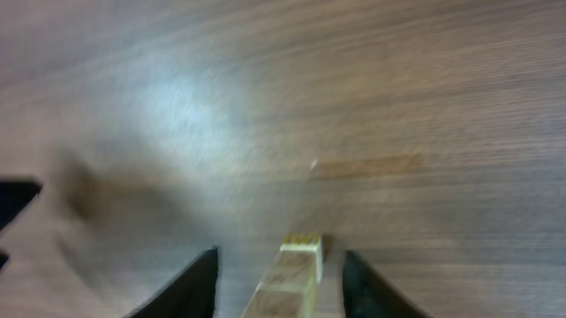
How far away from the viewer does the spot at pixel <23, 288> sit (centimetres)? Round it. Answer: 34 cm
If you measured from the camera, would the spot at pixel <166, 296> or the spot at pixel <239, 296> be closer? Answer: The spot at pixel <166, 296>
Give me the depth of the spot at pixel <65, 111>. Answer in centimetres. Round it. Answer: 30 cm
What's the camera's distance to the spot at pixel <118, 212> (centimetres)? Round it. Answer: 30 cm
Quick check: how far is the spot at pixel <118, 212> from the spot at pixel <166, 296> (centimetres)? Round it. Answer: 28 cm
